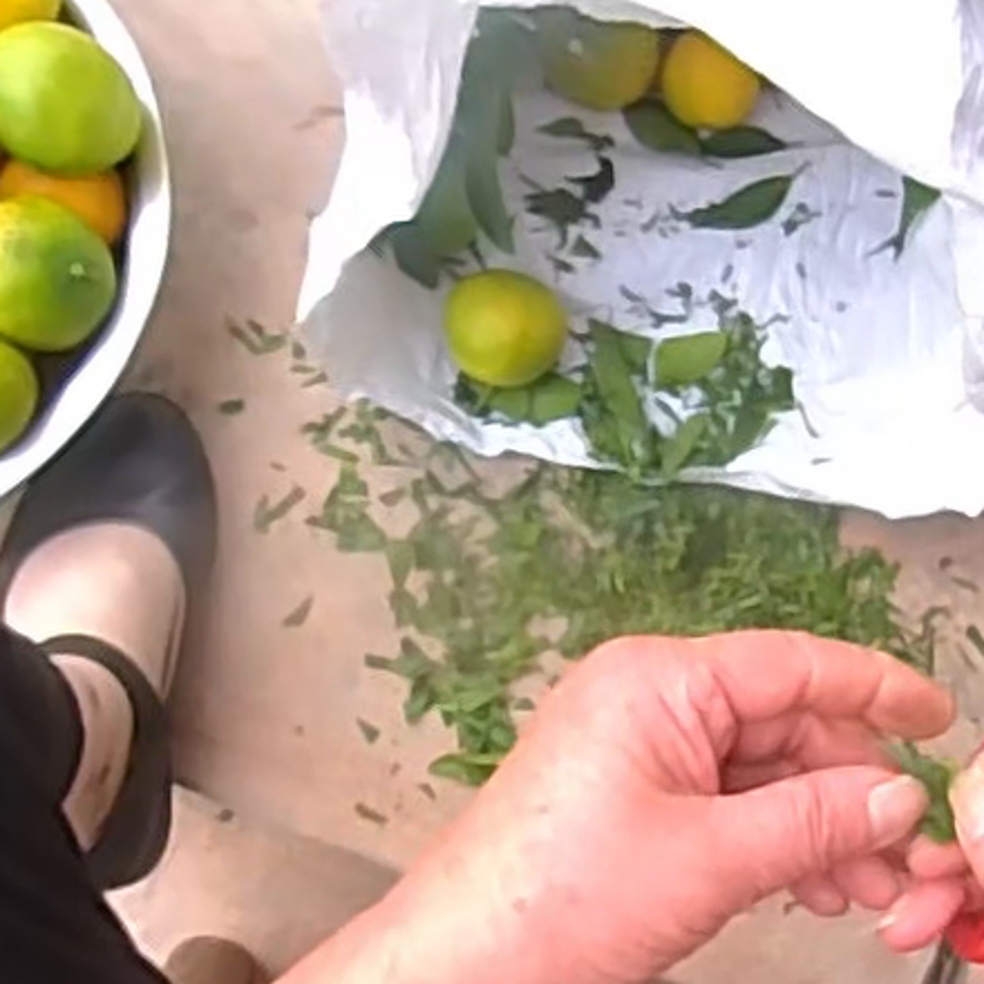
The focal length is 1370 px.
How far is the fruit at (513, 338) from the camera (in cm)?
70.7
